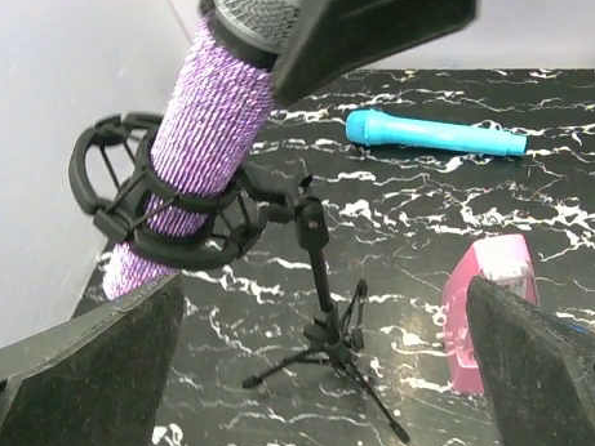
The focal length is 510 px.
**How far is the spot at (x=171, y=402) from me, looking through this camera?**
59.3 cm.

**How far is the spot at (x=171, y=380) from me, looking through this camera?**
60.4 cm.

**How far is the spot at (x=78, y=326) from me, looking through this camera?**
10.3 cm.

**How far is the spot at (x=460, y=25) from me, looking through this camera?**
18.8 cm.

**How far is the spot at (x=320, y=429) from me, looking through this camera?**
52.9 cm.

